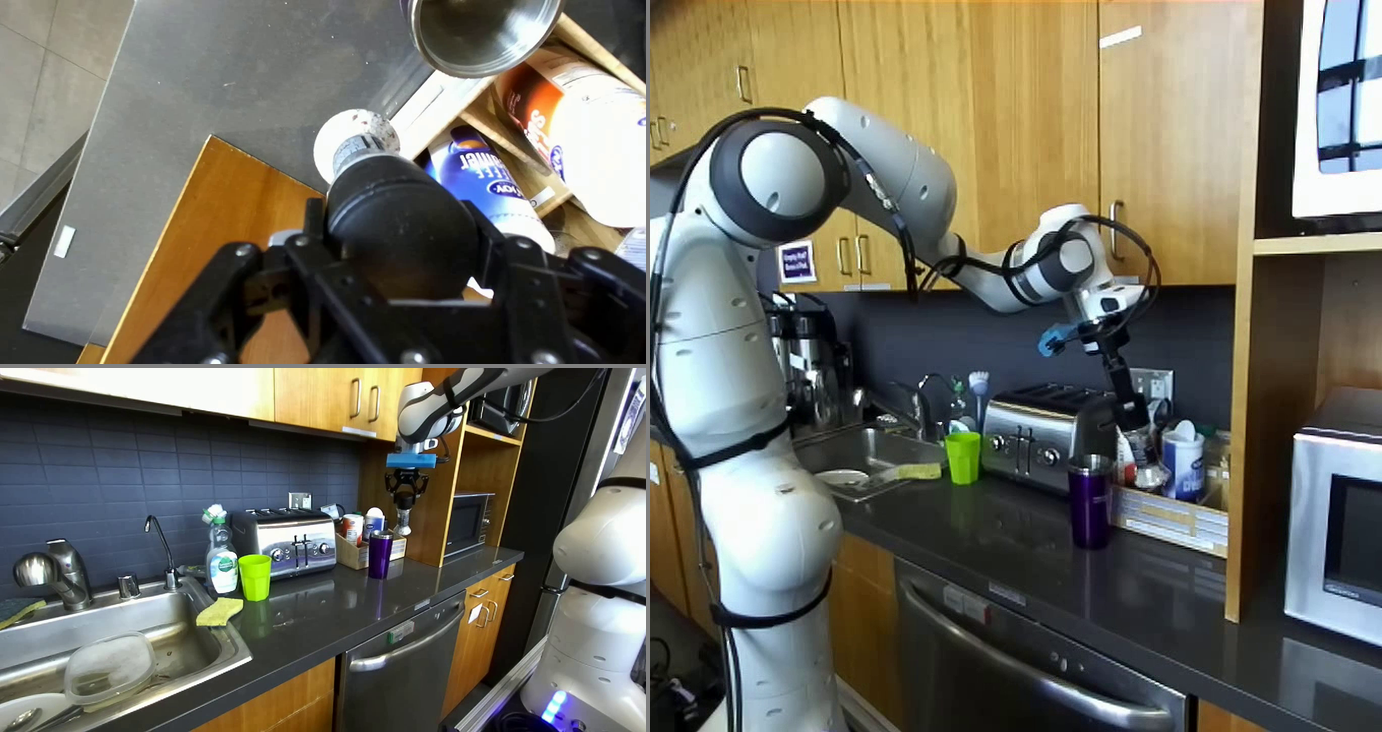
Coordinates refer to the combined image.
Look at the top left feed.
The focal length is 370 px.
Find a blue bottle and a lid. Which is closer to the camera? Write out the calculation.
Blue bottle: pixel (477, 175), depth ≈ 31.6 cm
Lid: pixel (398, 201), depth ≈ 12.8 cm
Comparison: 12.8 < 31.6
Closer: lid
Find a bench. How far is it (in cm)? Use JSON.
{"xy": [242, 92], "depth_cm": 41.0}
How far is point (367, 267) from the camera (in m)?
0.13
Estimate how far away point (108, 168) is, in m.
0.48
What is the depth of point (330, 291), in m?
0.09
